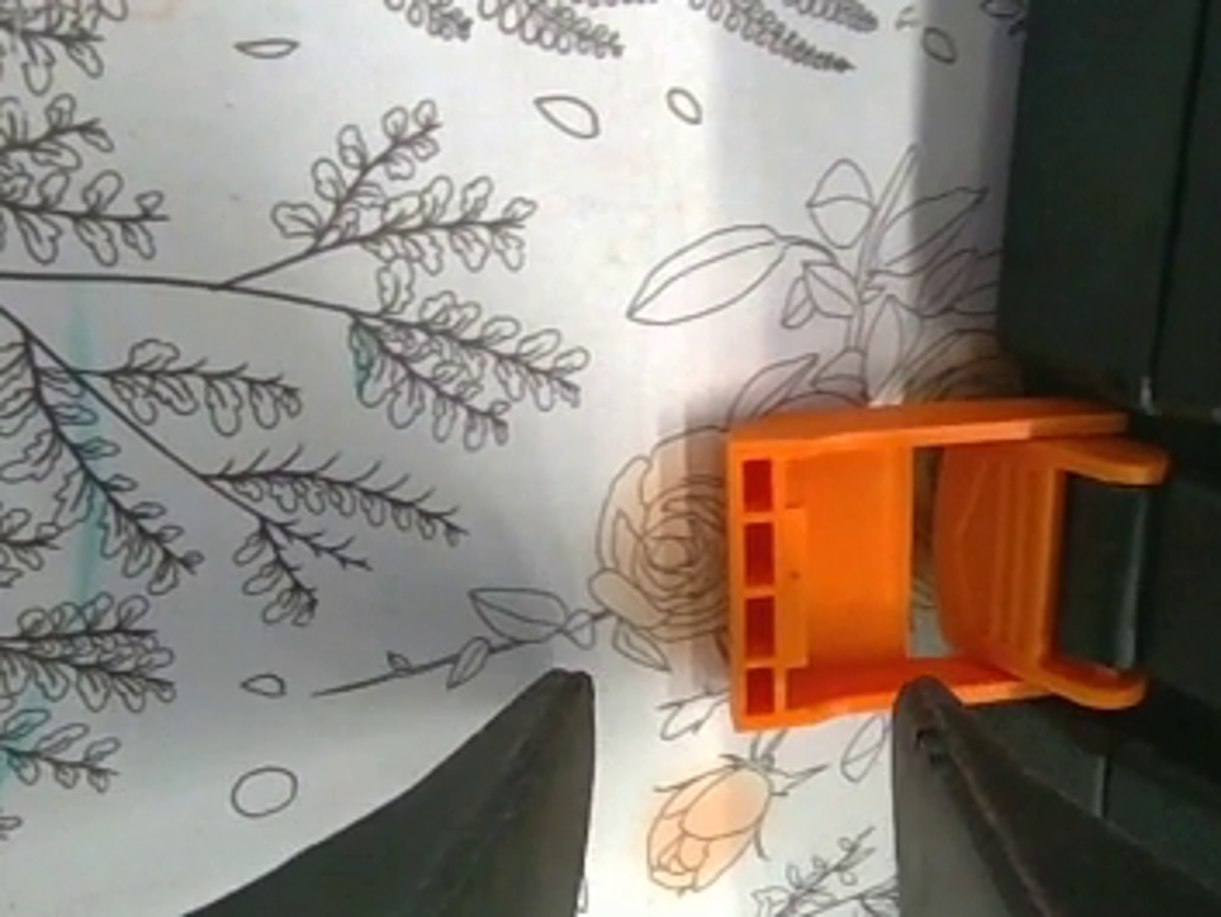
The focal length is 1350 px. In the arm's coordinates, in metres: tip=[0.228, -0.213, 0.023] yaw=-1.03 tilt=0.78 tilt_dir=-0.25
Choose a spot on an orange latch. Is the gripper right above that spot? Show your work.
Orange latch: pixel (818, 479)
Spot straight below the gripper: (669, 654)
Gap right in the image ≈ 0.016 m
Gap up in the image ≈ 0.021 m
Image right, in the arm's axes = (cos(yaw), sin(yaw)) = (cos(-1.03), sin(-1.03)) = (0.515, -0.857)
Image up, in the arm's axes = (-sin(yaw), cos(yaw)) = (0.857, 0.515)
Move = gap right · image right + gap up · image up = 0.016 · (0.515, -0.857) + 0.021 · (0.857, 0.515) = (0.026, -0.003) m
Goal = tip + move = (0.228, -0.213) + (0.026, -0.003) = (0.254, -0.216) m
Length of the move = √(0.026² + (-0.003)²) = 0.026 m
Lined up (within 0.02 m)? 0.026 ≥ 0.02, so no
